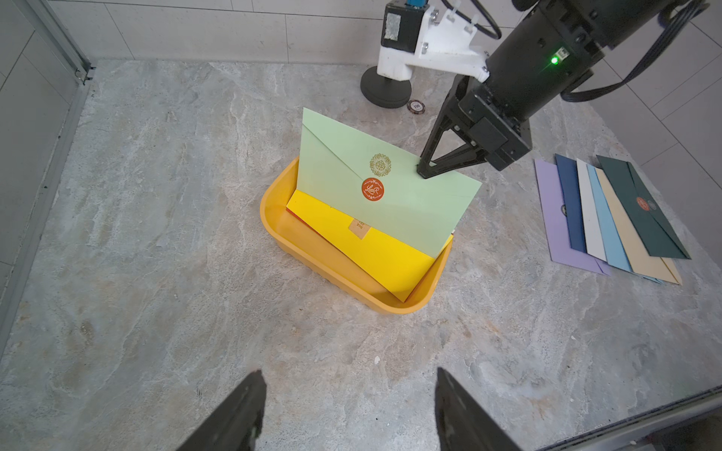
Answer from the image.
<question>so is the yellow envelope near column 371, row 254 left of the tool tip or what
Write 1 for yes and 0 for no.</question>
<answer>0</answer>
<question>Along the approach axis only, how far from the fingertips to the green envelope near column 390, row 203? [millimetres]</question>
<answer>244 millimetres</answer>
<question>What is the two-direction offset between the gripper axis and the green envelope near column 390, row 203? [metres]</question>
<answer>0.050 metres to the right and 0.026 metres down</answer>
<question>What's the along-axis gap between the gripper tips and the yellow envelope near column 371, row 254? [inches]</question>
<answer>9.5 inches</answer>
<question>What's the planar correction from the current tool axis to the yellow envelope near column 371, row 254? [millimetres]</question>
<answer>28 millimetres to the right and 96 millimetres down</answer>
